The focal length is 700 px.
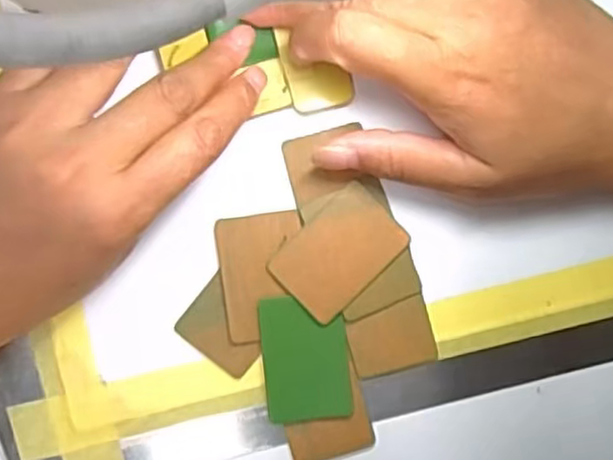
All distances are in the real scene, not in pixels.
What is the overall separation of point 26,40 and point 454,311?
8.90 inches

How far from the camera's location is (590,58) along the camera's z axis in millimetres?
251

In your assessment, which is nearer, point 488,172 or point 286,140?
point 488,172

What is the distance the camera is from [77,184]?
0.219 m

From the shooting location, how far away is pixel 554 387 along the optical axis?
0.294m

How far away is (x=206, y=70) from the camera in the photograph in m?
0.260

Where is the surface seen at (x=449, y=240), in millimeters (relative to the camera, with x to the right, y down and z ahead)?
(61, 4, 296)

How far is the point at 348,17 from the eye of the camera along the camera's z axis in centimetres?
23.8

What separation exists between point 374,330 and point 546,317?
74 millimetres

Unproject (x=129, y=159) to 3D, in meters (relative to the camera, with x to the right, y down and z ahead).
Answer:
(-0.059, -0.023, 0.233)

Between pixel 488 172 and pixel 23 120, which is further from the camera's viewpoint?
pixel 488 172

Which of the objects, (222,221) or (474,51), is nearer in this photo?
(474,51)

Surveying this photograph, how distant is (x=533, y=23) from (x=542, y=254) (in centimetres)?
9.9

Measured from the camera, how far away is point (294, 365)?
11.27 inches

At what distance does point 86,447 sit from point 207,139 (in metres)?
0.141

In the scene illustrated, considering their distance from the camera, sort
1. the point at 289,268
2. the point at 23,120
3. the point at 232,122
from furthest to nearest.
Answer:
the point at 289,268 > the point at 232,122 > the point at 23,120

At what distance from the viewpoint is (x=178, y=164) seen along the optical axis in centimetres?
23.8

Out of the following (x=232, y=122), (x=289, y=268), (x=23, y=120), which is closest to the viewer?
(x=23, y=120)

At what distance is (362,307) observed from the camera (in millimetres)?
288

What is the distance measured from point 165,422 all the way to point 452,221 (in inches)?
5.78

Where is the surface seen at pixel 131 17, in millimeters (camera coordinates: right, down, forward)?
(-29, -35, 115)

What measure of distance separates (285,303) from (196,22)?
177 mm

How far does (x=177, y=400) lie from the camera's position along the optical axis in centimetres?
29.0
